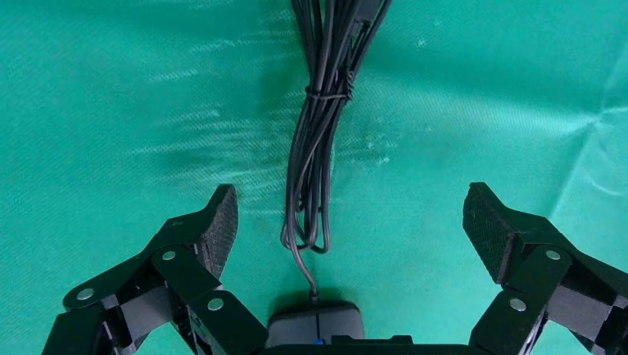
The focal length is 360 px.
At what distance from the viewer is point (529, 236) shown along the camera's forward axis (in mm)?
106

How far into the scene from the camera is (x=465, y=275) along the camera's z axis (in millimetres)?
215

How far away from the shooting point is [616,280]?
8.8 centimetres

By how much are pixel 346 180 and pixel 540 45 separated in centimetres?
11.6

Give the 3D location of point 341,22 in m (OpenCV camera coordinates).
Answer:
(0.011, -0.060, 0.138)

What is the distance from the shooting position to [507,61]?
168 mm

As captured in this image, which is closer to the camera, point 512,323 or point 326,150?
point 512,323

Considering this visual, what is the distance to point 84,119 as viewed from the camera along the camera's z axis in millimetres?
139

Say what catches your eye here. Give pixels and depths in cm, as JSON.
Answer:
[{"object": "mouse", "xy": [316, 325], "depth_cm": 19.4}]

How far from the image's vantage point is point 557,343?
10.38 inches

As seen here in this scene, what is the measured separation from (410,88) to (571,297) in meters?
0.105

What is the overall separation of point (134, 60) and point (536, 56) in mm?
181

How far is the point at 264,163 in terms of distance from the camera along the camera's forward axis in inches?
6.36

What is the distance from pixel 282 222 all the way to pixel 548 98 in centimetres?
15.3

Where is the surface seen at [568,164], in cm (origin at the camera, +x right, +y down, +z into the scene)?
(14.9, -0.8, 20.1)

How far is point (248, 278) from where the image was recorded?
18.2 centimetres

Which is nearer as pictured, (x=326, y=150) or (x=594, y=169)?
(x=326, y=150)

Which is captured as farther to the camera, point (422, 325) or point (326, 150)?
point (422, 325)
